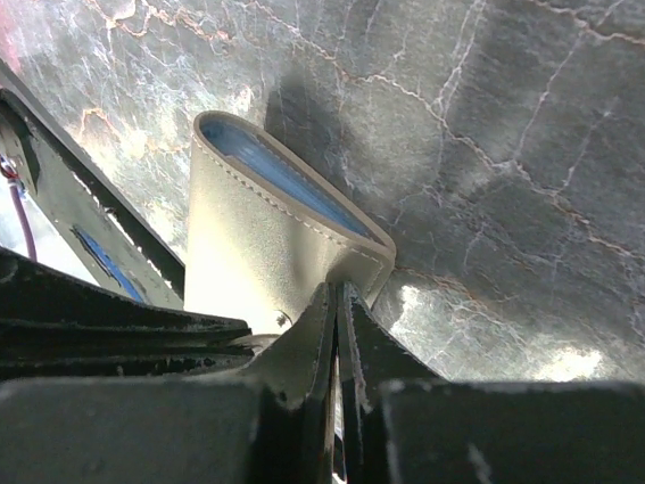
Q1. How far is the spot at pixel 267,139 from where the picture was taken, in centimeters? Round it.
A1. 15 centimeters

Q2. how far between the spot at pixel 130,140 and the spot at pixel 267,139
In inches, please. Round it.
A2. 5 inches

